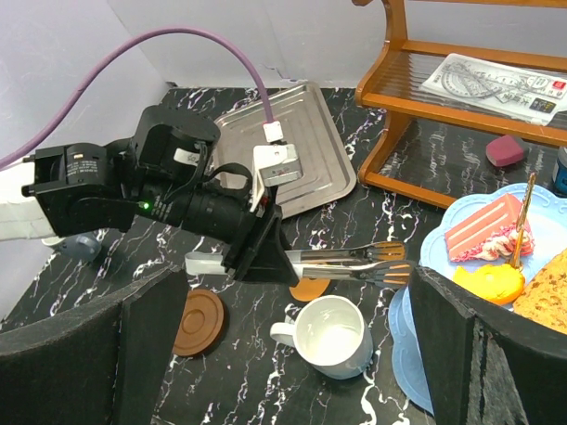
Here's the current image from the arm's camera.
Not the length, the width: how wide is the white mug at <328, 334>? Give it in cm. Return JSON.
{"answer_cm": 11.0}
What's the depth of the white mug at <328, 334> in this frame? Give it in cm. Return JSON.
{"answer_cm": 53.1}
